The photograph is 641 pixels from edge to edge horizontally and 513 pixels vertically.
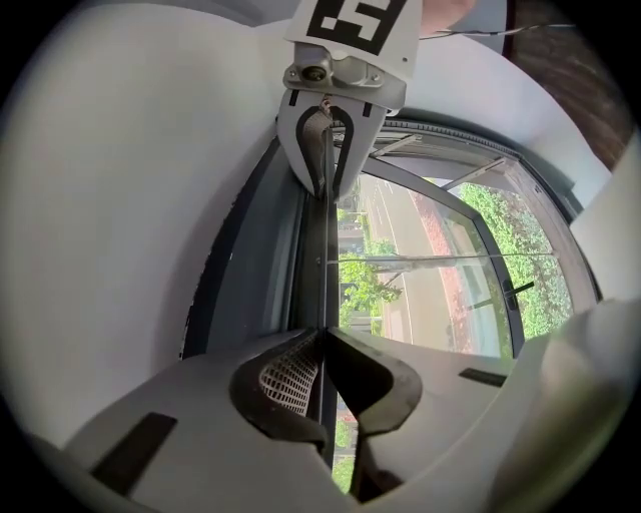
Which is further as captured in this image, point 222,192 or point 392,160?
point 392,160

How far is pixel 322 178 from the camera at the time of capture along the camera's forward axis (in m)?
0.146

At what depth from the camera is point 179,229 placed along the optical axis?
10.5cm

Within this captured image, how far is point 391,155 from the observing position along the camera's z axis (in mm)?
391

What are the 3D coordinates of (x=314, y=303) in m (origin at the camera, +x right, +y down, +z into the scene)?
(-0.003, 0.036, 0.112)

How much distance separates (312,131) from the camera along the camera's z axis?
4.89 inches

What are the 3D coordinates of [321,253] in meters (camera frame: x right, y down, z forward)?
(0.002, -0.002, 0.126)

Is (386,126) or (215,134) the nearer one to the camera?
(215,134)

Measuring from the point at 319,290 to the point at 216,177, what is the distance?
0.562ft

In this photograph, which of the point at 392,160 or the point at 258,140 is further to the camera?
the point at 392,160

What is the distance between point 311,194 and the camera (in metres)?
0.147

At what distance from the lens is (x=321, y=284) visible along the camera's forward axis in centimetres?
11.8

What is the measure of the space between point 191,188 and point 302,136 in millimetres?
116

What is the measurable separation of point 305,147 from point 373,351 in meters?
0.165

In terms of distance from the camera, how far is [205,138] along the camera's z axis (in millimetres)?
116

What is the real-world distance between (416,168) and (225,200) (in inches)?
21.79

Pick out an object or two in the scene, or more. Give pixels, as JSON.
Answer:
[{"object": "thin bar", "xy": [421, 262]}]

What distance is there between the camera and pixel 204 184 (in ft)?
0.425
